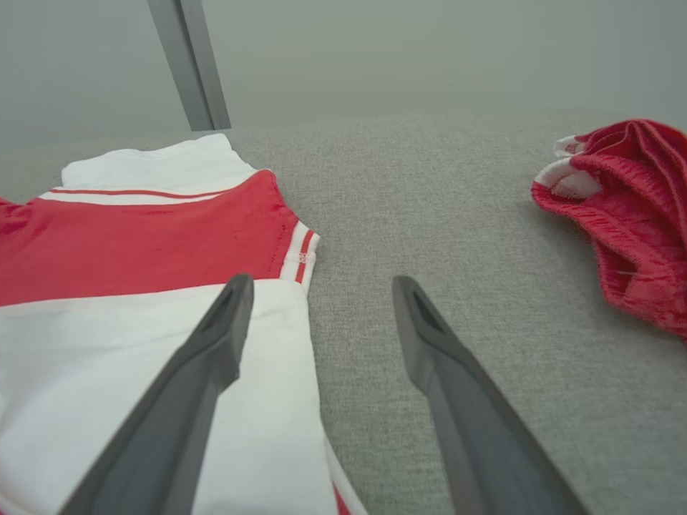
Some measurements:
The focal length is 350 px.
Operator: What's the distance from my viewpoint to the folded white sleeve seen at (124, 372)?
Robot: 13.9 cm
Operator: What distance is the spot at pixel (166, 109) from the camera at?
Robot: 59.1 cm
Operator: Which has the larger distance to the camera, the spot at pixel (160, 199) or the spot at pixel (6, 165)?
Robot: the spot at pixel (6, 165)
Operator: I want to know how far the spot at pixel (356, 418) is from the camera.
Robot: 13.5 cm
Operator: What's farther from the viewpoint: the spot at pixel (89, 208) or the spot at pixel (239, 487)?
Robot: the spot at pixel (89, 208)
Operator: distance from the folded white sleeve seen at (124, 372) to the spot at pixel (356, 418)?
Robot: 9.7 cm
Operator: Estimate how far from the lens the spot at pixel (632, 35) is.
Robot: 56.9 cm
Operator: Estimate the true distance between the spot at pixel (89, 208) and the spot at pixel (160, 199).
Robot: 4.4 cm
